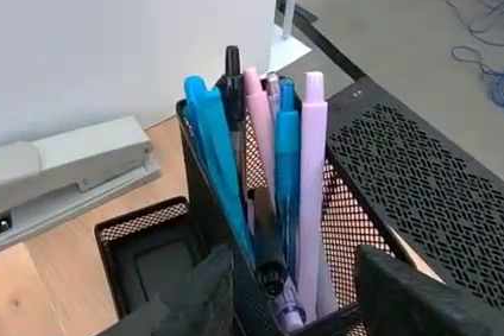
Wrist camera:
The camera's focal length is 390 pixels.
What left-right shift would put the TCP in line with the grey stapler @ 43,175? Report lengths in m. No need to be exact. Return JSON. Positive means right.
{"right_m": -0.13}
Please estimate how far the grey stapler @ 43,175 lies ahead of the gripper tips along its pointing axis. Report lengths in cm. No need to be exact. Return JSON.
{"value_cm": 10}
